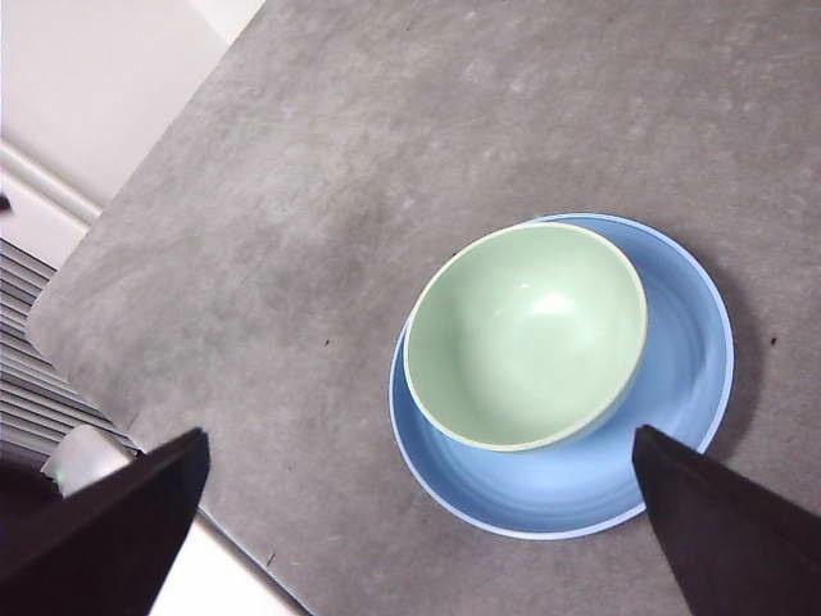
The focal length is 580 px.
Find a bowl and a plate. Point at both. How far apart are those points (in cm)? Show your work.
Bowl: at (526, 334), depth ≈ 36.9 cm
Plate: at (568, 490), depth ≈ 31.0 cm
Offset across the image ≈ 8.1 cm
Depth offset = 36.9 - 31.0 = 5.9 cm
Distance = √(offset across the image² + depth offset²) = √(8.1² + 5.9²) = 10.0 cm
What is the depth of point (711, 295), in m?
0.30
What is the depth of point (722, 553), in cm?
9.2
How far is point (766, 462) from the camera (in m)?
0.28
